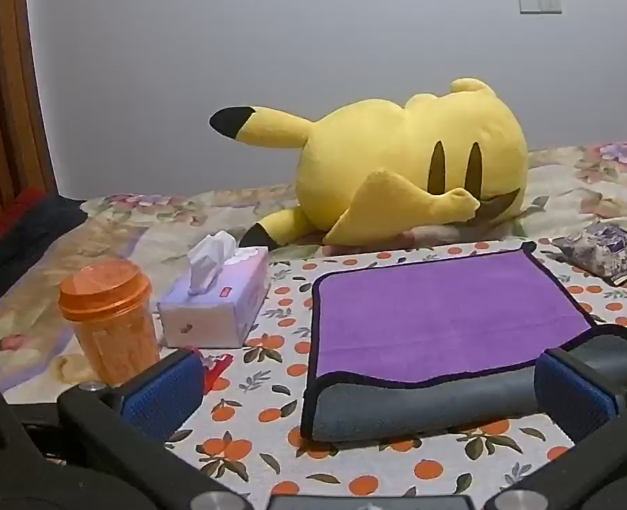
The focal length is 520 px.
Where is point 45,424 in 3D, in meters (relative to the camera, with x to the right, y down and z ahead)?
(-0.056, 0.035, 0.091)

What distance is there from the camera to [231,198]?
1.15 metres

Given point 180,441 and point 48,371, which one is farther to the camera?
point 48,371

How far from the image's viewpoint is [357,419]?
38.6 cm

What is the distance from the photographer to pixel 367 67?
69.57 inches

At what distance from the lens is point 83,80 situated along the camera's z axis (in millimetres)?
1830

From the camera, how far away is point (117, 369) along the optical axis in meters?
0.41

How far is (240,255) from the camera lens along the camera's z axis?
2.116 feet

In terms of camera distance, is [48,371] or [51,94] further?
[51,94]

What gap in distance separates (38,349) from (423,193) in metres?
0.58

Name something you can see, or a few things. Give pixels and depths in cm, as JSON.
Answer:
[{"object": "purple packet", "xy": [610, 250], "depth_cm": 57.9}, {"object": "purple towel", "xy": [444, 309], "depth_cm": 56.3}, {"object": "tissue box", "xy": [216, 299], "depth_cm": 53.9}, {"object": "yellow plush toy", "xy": [403, 164], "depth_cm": 78.6}, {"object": "orange cup", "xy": [109, 316], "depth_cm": 38.7}]

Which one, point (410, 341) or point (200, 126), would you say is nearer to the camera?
point (410, 341)

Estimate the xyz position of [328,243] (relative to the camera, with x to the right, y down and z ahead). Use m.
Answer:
(0.024, -0.018, 0.827)

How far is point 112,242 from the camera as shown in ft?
2.95

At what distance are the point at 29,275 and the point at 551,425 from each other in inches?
30.26

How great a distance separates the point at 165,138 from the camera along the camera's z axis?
1.90m

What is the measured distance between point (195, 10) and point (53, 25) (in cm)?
62.8

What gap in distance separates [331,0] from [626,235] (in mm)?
1437
